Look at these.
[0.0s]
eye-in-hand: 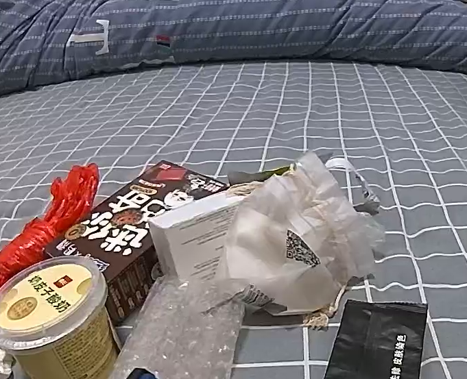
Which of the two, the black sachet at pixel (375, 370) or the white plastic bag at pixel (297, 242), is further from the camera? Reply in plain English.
The white plastic bag is further.
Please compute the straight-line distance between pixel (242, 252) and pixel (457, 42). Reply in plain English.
roughly 32.0 inches
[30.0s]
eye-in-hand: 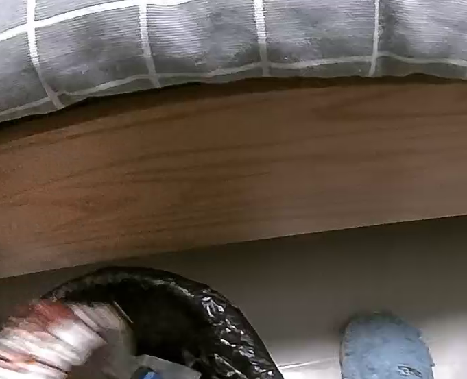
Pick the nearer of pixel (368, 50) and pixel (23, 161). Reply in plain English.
The nearer one is pixel (368, 50).
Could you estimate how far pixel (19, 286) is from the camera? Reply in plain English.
Roughly 25.0 inches.
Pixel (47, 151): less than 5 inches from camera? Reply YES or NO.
NO
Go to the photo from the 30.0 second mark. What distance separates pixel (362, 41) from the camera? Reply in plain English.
Its depth is about 6.6 inches.
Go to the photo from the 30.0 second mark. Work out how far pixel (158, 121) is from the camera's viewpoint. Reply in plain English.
Somewhere near 8.8 inches.
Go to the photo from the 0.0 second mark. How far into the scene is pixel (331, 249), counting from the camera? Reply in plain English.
Roughly 11.4 inches.
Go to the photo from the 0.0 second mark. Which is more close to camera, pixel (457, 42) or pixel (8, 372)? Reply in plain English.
It looks like pixel (8, 372) is nearer.
